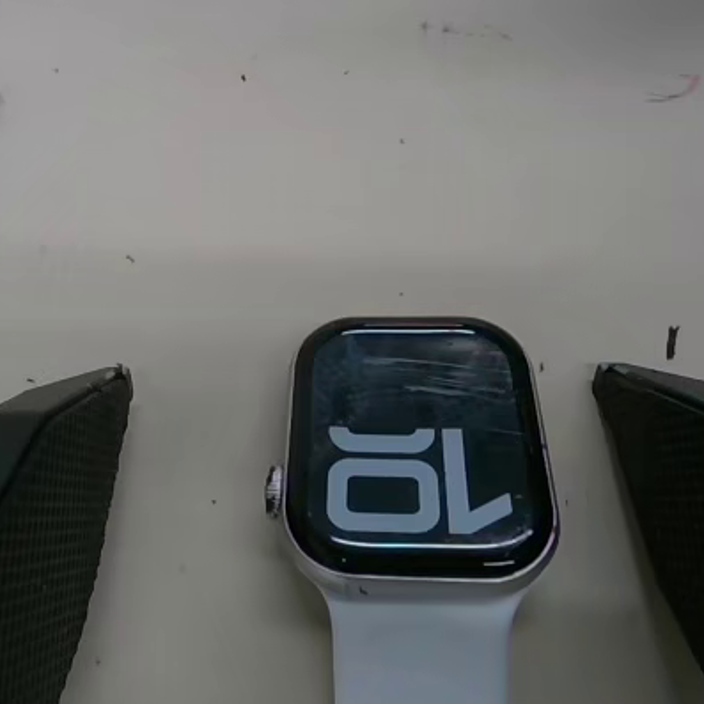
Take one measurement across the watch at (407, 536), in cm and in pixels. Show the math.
True size ≈ 3.3 cm
Endpoints: (284, 536), (557, 536)
Apparent size = 557 - 284 = 273 px
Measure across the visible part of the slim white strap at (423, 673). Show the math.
True size ≈ 2.0 cm
Endpoints: (334, 673), (506, 673)
Apparent size = 506 - 334 = 172 px
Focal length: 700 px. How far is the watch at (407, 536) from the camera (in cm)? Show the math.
Distance from the camera = focal length * true size / apparent size = 700 * 3.3 / 273 = 8.5 cm
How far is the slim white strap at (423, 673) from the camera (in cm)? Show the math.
Distance from the camera = focal length * true size / apparent size = 700 * 2.0 / 172 = 8.1 cm
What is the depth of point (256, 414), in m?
0.109
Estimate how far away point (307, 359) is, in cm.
9.9
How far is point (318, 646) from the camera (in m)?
0.092
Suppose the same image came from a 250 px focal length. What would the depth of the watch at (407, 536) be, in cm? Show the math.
Distance from the camera = focal length * true size / apparent size = 250 * 3.3 / 273 = 3.0 cm
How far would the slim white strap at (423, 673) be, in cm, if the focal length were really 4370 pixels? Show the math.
Distance from the camera = focal length * true size / apparent size = 4370 * 2.0 / 172 = 50.8 cm
